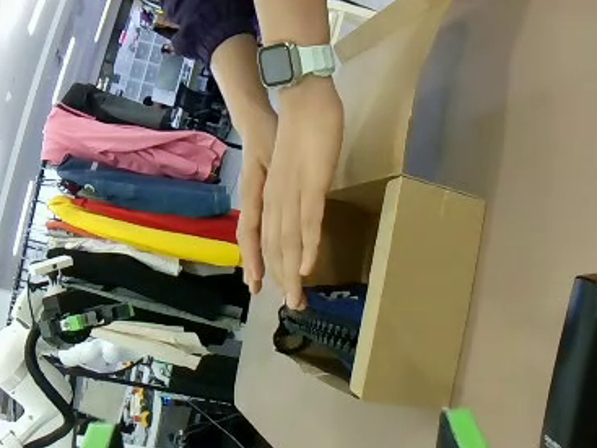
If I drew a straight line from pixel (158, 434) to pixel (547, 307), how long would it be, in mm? The distance is about 2967 millimetres.
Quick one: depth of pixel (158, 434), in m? 2.990 metres, roughly.
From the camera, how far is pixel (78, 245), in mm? Estimated at 2013 millimetres.
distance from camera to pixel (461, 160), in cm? Roughly 53.7 centimetres.
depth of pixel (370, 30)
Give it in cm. Roughly 62.3 centimetres.
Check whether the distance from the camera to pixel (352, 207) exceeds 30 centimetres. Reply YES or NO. YES
